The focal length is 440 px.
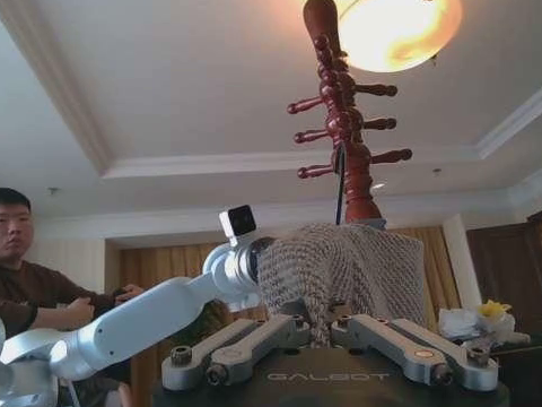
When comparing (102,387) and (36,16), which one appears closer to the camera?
(36,16)

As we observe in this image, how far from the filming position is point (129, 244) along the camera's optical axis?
501.8 cm

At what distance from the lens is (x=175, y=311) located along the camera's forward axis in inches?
25.03

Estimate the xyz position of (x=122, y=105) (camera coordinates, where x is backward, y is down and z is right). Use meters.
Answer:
(-3.051, -0.662, -1.003)

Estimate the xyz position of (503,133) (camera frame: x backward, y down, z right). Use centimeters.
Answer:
(-379.0, -61.2, 204.3)

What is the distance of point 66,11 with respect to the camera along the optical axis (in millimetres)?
2238

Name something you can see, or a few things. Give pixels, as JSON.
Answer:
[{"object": "jacket", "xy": [342, 266]}]

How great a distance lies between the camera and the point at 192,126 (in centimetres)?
339.2

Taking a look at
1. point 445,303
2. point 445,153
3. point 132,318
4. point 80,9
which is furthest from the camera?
point 445,303

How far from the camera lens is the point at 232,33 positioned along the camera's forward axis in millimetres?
2463

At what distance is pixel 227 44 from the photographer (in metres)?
2.552

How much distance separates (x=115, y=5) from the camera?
222.0 centimetres

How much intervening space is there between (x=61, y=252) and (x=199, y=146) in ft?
6.567

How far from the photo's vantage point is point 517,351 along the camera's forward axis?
3.124m

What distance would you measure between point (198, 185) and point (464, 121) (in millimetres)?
2427

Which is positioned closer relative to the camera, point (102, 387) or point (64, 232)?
point (102, 387)

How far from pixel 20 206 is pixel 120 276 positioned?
3.646 metres

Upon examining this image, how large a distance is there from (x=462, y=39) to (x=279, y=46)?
3.669 feet
